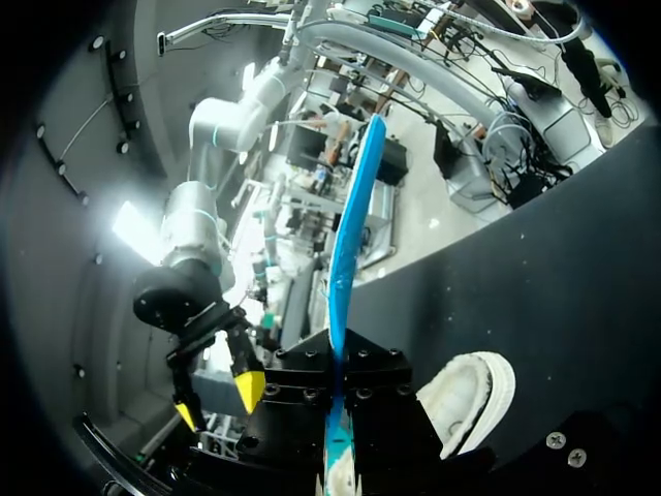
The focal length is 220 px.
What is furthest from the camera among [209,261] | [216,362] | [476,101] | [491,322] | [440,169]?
[216,362]

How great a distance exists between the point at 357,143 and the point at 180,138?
2.36 metres

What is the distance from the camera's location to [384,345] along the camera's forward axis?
14.86 inches

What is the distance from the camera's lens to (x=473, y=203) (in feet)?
2.93

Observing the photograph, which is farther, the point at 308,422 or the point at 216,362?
the point at 216,362

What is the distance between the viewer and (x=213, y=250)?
0.25m

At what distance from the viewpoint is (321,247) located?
355.5 centimetres

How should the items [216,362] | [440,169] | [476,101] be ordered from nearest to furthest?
[476,101]
[440,169]
[216,362]

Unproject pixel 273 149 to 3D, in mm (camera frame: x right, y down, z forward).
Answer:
(-1649, -2693, 4941)

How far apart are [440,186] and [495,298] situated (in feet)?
5.00

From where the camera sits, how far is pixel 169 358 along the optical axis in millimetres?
173

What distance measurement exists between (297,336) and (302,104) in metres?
5.42

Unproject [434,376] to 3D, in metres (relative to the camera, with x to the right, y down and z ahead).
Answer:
(0.127, 0.160, 0.236)

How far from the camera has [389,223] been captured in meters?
2.01

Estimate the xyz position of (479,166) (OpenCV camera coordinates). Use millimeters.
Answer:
(623, -387, 756)

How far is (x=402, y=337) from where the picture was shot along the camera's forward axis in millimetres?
335

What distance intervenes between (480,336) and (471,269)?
86 mm

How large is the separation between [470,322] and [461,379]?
0.238ft

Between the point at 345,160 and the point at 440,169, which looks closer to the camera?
the point at 440,169

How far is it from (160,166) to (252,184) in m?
1.34

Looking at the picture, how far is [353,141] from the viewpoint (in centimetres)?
208.1

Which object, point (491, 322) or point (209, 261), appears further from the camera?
point (209, 261)

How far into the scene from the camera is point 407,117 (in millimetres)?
2355
